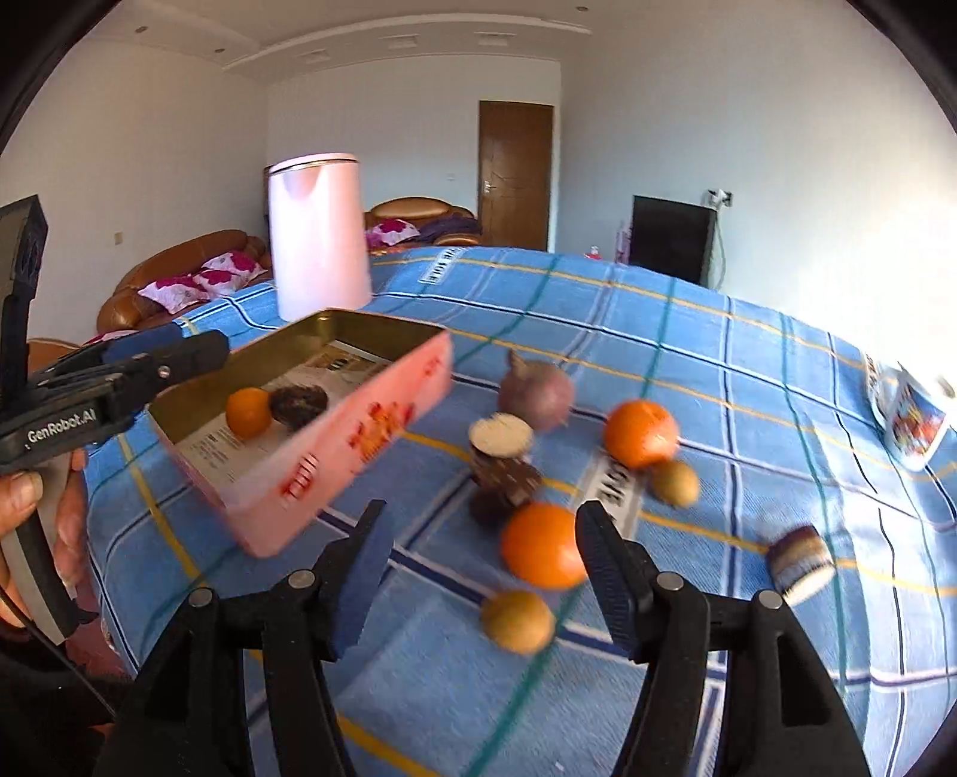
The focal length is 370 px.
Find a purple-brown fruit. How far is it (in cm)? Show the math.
Pixel: (536, 392)
Endpoints: (501, 383), (571, 405)
Size in pixels = √((571 − 501)² + (405 − 383)²) = 73 px
Real size ≈ 4.6 cm
Distance = focal length × real size ÷ size in pixels = 370 × 4.6 ÷ 73 = 23.3 cm
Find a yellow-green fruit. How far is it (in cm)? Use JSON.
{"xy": [516, 618], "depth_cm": 11.9}
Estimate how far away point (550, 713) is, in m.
0.099
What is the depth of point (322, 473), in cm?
17.7
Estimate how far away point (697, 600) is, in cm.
6.1
